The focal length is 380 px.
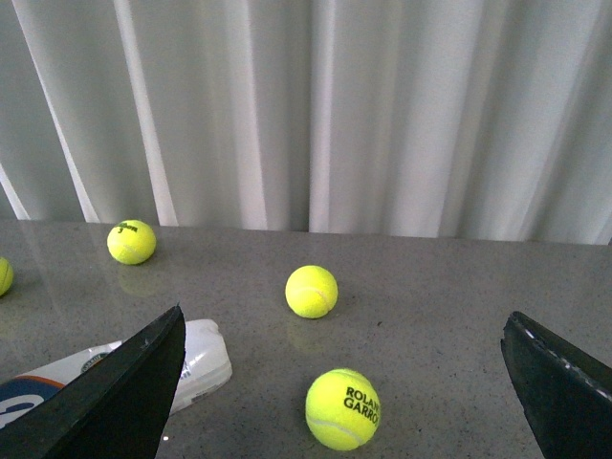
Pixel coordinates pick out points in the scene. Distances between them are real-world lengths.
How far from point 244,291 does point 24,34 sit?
1.551 feet

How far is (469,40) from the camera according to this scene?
50.8cm

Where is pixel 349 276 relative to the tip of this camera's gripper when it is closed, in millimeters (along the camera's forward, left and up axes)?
(479, -57, -42)

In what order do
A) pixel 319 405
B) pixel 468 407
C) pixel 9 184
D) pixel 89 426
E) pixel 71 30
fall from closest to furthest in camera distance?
pixel 89 426 < pixel 319 405 < pixel 468 407 < pixel 71 30 < pixel 9 184

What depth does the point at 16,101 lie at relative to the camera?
60.9 centimetres

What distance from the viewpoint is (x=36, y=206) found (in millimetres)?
711

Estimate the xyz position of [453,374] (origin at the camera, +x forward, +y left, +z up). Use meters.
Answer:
(0.422, -0.164, -0.156)

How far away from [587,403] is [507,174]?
0.639 metres

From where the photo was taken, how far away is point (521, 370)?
92mm

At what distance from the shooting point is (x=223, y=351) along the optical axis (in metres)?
0.389

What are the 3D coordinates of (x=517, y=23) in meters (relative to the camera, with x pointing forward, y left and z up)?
(0.526, -0.295, 0.294)

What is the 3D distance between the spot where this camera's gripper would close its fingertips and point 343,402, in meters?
0.252

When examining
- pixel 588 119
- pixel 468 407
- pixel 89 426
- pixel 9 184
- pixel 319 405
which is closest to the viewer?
pixel 89 426

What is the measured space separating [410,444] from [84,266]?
530 millimetres

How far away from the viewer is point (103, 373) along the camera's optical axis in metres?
0.073

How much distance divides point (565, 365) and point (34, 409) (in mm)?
101

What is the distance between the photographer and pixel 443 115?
0.566 metres

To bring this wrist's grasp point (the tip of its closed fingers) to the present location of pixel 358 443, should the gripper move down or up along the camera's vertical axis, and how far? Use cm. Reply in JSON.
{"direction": "down", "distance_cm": 15.5}

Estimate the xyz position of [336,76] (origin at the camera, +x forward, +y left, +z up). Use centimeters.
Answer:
(54.0, -4.2, 22.5)

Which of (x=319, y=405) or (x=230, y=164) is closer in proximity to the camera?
(x=319, y=405)

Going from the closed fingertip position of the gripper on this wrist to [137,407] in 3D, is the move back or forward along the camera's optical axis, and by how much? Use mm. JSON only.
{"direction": "back", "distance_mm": 23}

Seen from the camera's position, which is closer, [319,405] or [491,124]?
[319,405]

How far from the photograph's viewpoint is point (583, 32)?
1.628 feet

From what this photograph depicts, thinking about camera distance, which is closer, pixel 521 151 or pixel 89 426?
pixel 89 426

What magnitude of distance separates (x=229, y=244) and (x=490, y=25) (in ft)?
1.680

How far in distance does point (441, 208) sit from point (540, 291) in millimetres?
199

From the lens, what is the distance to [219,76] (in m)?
0.574
